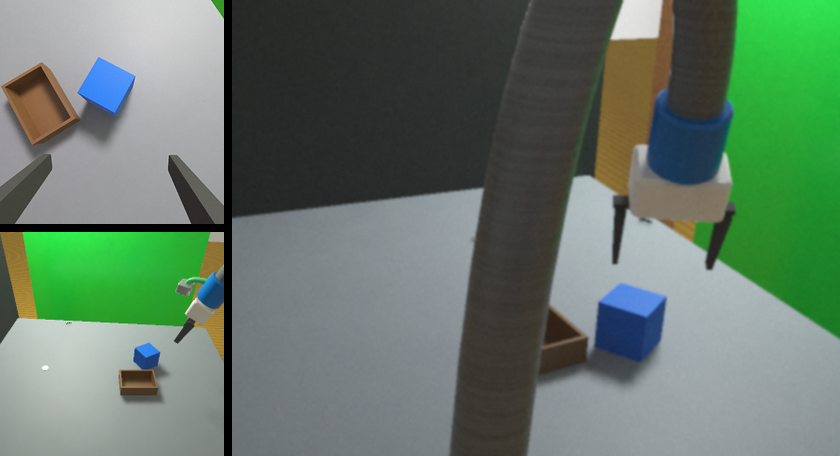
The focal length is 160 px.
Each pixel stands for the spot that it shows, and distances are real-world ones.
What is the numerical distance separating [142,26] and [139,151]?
221 mm

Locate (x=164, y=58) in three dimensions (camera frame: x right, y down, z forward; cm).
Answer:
(9.2, -9.4, 27.3)

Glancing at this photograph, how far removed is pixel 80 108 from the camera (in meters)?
0.27

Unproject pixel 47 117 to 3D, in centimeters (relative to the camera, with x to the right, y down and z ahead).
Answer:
(-10.8, 0.8, 27.0)

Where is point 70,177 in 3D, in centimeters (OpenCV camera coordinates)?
(-6.7, 10.6, 25.8)

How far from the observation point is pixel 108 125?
0.867 ft

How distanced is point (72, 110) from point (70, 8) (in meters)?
0.19

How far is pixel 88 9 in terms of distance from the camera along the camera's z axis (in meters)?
0.29

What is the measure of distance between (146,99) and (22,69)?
22.4cm

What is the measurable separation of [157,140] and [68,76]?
0.19 m

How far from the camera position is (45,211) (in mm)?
254

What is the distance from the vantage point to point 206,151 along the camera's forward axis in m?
0.25

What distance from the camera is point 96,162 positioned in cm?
25.8

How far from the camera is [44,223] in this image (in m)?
0.25

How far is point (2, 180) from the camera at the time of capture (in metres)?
0.26

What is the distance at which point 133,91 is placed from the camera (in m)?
0.27

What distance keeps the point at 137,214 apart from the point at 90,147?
0.13 meters
